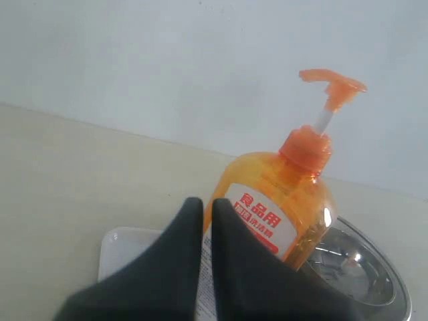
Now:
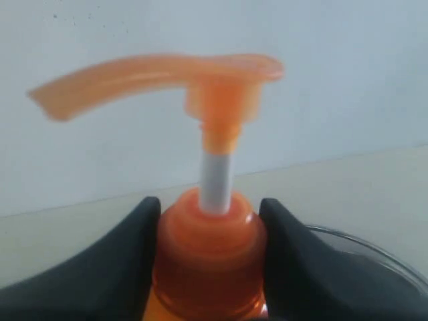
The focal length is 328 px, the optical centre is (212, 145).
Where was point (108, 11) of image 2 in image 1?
[237, 12]
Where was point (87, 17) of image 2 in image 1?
[222, 12]
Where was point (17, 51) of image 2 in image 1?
[167, 19]
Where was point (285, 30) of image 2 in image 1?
[355, 69]
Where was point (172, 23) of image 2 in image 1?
[276, 36]
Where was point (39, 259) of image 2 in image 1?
[129, 164]
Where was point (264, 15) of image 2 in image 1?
[344, 52]
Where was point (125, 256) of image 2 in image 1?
on the gripper
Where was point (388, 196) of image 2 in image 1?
[386, 225]
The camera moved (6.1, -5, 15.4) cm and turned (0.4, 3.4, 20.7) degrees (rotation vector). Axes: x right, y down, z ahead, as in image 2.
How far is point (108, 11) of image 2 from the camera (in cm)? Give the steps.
In image 1: (237, 12)
Lens distortion: small
Without the rotation = (237, 12) rotated by (-0.4, -3.4, -20.7) degrees = (170, 18)
Parallax in x = 170 − 108 = 62 px
Pixels from centre = 170 − 212 = -42 px
Depth = (focal length × move right − pixels from centre × move ahead) / parallax = (328 × 6.1 − (-42) × 15.4) / 62 = (2000.8 − (-646.8)) / 62 = 2647.6 / 62 = 42.7 cm
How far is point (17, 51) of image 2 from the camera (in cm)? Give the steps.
In image 1: (167, 19)
Lens distortion: small
Without the rotation = (167, 19) rotated by (-0.4, -3.4, -20.7) degrees = (106, 48)
Parallax in x = 106 − 17 = 89 px
Pixels from centre = 106 − 212 = -106 px
Depth = (focal length × move right − pixels from centre × move ahead) / parallax = (328 × 6.1 − (-106) × 15.4) / 89 = (2000.8 − (-1632.4)) / 89 = 3633.2 / 89 = 40.8 cm
